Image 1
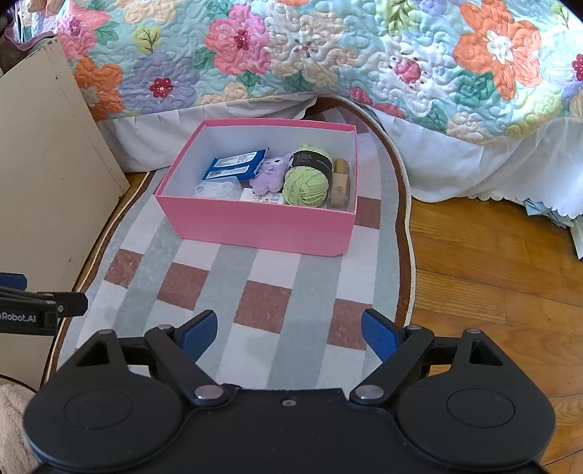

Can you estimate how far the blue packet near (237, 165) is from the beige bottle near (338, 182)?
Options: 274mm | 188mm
188mm
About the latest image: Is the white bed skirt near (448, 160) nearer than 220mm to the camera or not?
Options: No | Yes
No
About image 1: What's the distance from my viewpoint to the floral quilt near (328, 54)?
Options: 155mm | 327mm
327mm
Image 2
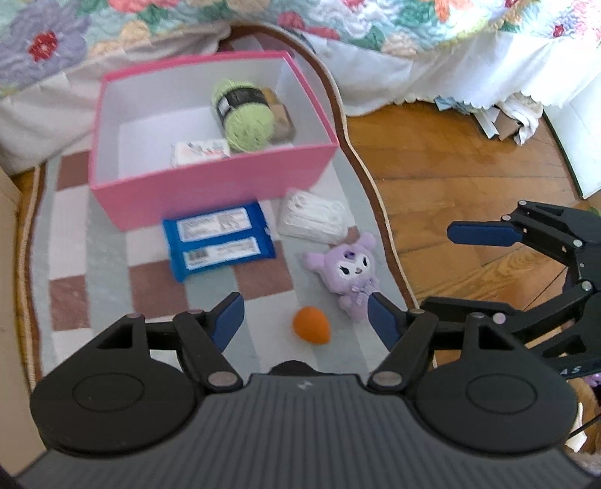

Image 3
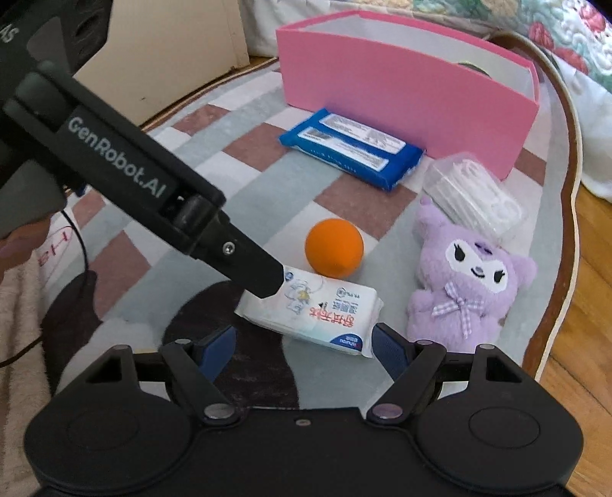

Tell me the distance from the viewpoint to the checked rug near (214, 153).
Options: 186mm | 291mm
291mm
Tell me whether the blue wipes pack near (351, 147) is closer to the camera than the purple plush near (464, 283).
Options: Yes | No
No
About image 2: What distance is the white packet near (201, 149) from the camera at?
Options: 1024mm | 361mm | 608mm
361mm
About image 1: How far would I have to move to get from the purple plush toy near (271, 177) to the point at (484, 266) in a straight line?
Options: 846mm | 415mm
415mm
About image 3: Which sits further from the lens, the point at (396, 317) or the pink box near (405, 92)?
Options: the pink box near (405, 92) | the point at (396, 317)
the pink box near (405, 92)
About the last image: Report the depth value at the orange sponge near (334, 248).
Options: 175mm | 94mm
175mm
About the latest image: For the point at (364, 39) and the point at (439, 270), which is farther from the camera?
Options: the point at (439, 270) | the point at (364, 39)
the point at (364, 39)
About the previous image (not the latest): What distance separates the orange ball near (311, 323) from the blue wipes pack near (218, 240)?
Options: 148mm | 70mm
148mm
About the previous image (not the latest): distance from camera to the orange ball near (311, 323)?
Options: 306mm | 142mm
306mm
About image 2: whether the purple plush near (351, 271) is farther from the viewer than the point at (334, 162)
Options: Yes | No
No
